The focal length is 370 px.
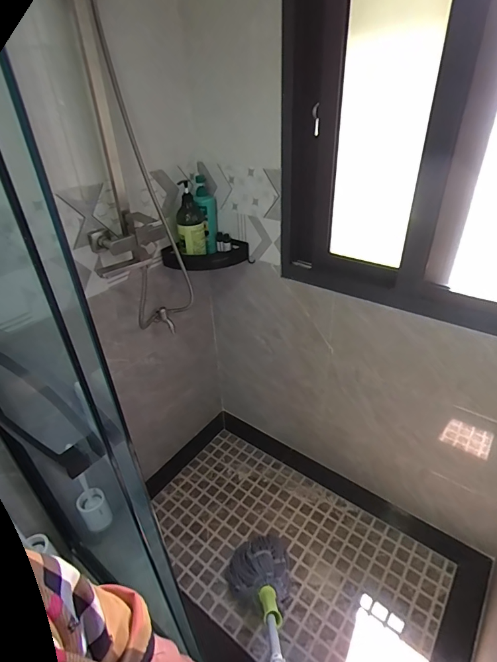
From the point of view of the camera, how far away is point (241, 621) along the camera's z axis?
1.159 meters

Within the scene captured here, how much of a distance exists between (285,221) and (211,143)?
318mm

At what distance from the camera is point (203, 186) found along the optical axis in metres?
1.242

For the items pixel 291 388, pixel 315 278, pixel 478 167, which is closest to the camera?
pixel 478 167

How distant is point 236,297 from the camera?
4.725 feet

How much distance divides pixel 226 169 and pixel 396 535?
141.0 centimetres

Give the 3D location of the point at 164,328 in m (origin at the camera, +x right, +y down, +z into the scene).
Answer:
(-0.317, -0.009, 1.412)

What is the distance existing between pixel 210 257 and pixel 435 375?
2.630 feet

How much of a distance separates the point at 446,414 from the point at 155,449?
114.3 centimetres

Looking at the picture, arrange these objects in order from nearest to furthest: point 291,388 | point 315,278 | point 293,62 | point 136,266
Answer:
point 293,62 → point 136,266 → point 315,278 → point 291,388

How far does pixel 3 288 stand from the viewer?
2.888 ft

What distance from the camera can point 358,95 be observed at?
37.07 inches

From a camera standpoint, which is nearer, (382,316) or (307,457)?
(382,316)

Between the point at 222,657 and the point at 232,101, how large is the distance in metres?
1.617

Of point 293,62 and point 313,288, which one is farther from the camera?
point 313,288

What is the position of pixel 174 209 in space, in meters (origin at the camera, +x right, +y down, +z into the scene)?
(-0.244, -0.402, 1.234)

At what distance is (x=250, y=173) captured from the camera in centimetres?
115.3

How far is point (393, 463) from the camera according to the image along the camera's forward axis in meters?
1.384

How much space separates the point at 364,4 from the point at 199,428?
5.342 feet

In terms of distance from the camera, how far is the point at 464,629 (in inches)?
44.24

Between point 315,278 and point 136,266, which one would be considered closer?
point 136,266

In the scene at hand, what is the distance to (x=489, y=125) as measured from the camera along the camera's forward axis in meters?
0.786

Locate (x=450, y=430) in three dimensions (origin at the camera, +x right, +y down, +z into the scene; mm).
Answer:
(954, 471, 1763)
